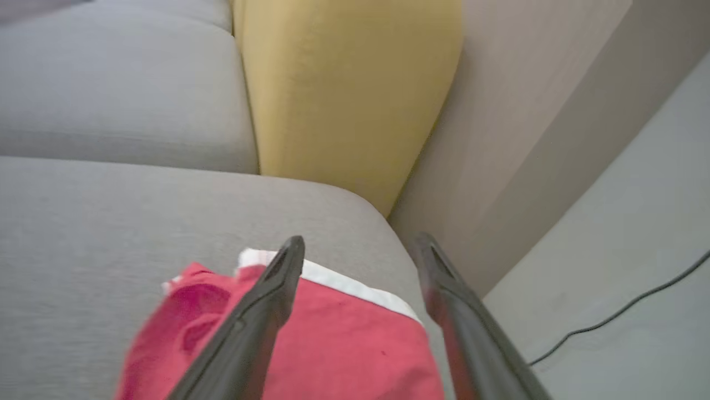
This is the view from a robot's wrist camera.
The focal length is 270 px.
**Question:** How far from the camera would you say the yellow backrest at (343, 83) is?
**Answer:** 16.4 in

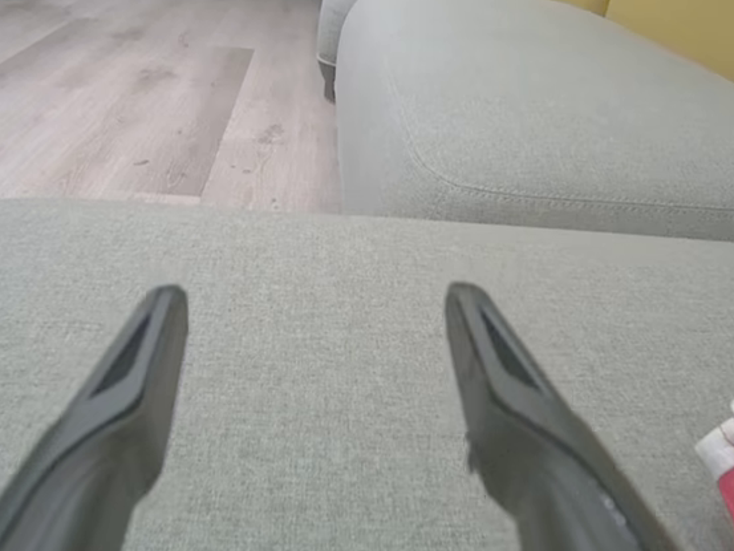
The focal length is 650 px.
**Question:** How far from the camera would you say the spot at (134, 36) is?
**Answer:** 88.4 in

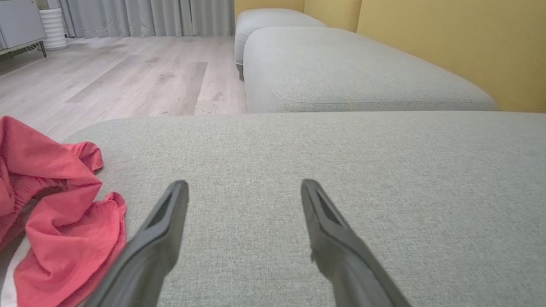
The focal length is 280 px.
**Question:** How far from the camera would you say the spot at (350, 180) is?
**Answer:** 11.7 in

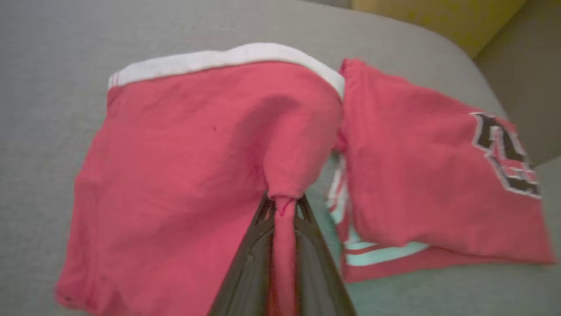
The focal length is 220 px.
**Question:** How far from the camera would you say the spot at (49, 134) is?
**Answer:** 6.6 in

